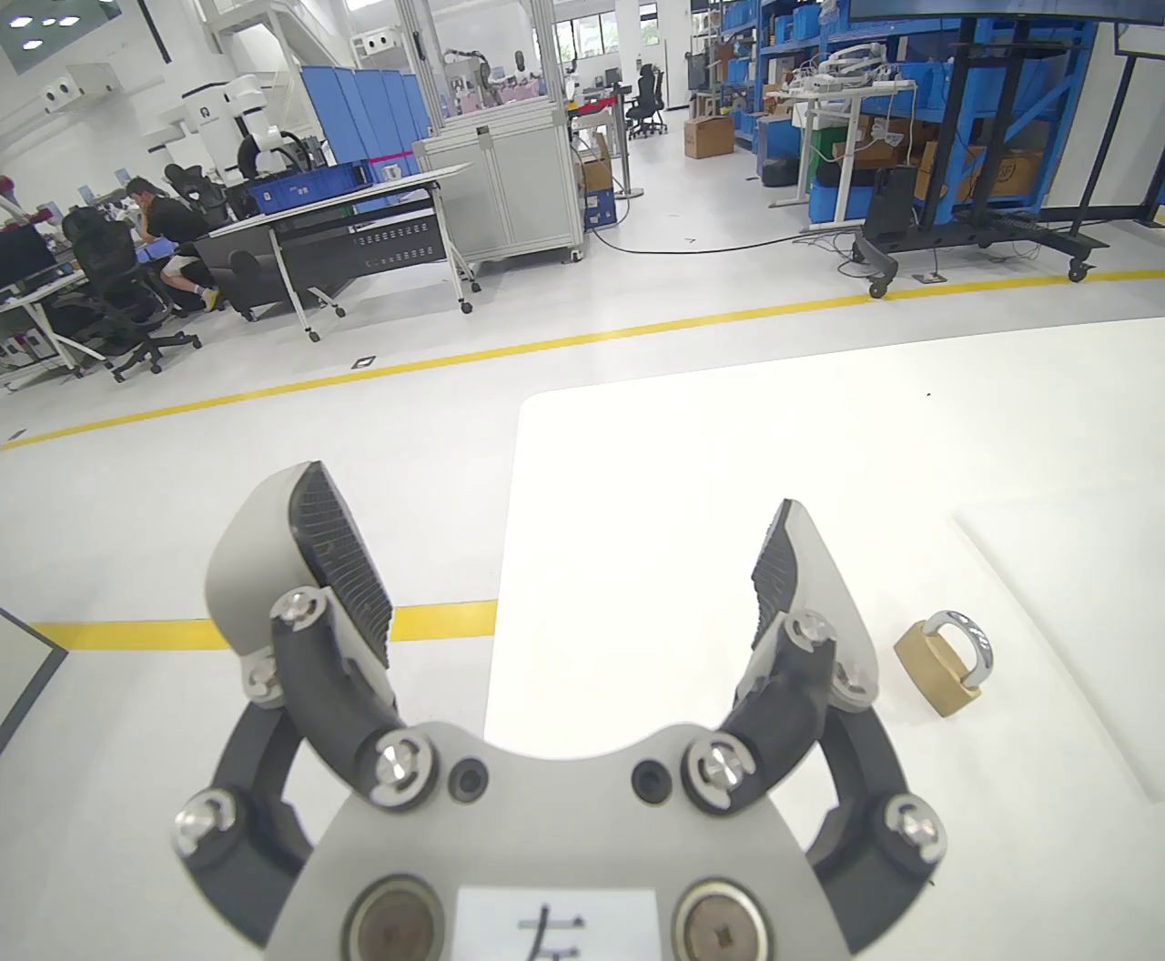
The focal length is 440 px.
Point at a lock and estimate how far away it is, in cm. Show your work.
Position in the image: (941, 670)
Edge pixels: (923, 621), (976, 697)
Span in the image = √((976 - 923)² + (697 - 621)²) = 93 px
Physical span ≈ 4.5 cm
Distance from the camera = focal length × physical span / span in the image = 440 × 4.5 / 93 = 21.3 cm
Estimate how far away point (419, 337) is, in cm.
243.6
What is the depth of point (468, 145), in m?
2.514
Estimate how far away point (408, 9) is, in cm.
228.8
